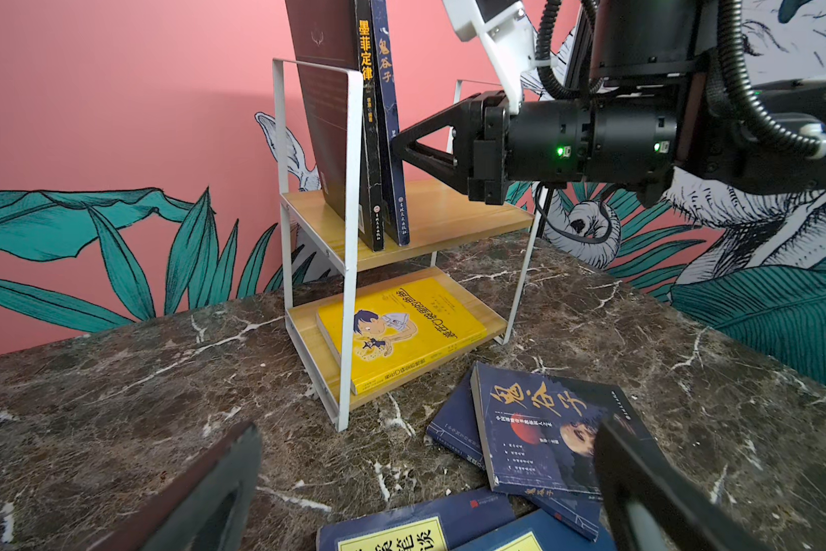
Input: If you extend the line from the yellow book seen at x=412, y=322 through the purple-blue paperback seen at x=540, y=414 beyond the purple-blue paperback, does it keep heading left or right horizontally?
Output: right
Input: An arrow in the image starts at the yellow book seen at x=412, y=322 and ends at the purple-blue paperback. Ignoring vertical movement, which way does it point, left or right?
Output: right
